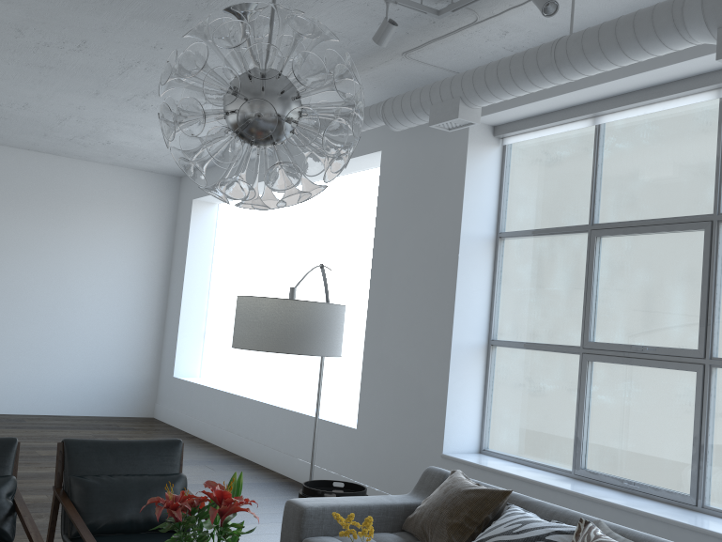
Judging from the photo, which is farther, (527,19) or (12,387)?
(12,387)

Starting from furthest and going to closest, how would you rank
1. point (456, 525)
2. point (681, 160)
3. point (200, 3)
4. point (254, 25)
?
1. point (681, 160)
2. point (200, 3)
3. point (456, 525)
4. point (254, 25)

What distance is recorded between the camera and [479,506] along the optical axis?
3.80 m

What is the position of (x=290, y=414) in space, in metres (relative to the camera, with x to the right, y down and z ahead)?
(-0.65, 1.33, 7.74)

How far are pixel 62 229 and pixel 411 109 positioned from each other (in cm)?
670

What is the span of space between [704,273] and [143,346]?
817 cm

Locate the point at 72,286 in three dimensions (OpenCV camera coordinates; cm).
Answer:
(-363, 19, 1060)

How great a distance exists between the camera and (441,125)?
5.07 m

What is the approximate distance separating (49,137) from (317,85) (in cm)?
820

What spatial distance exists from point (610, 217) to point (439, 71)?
36.4 feet

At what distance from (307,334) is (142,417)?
8511 mm

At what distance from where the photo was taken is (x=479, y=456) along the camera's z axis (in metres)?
5.68

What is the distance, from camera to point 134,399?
36.0 ft

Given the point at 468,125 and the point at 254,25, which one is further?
the point at 468,125

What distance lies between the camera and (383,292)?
6.60 meters

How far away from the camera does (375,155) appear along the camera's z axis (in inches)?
279

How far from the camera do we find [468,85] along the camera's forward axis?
475 cm

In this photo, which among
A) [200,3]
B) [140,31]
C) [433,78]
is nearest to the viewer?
[200,3]

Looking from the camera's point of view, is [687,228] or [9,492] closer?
[9,492]

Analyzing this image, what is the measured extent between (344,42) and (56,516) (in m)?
3.28

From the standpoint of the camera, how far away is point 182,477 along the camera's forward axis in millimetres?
4414

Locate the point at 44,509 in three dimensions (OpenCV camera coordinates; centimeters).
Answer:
(-212, 160, 565)

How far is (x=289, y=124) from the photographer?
204 cm
